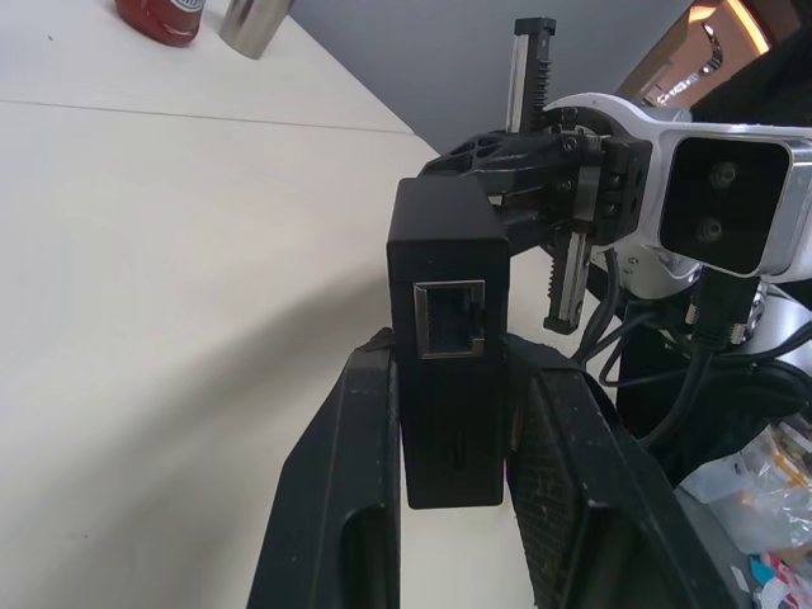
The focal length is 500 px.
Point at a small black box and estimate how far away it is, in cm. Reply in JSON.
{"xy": [447, 248], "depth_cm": 8.2}
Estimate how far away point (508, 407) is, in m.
0.09
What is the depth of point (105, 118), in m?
0.29
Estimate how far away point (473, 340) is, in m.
0.09
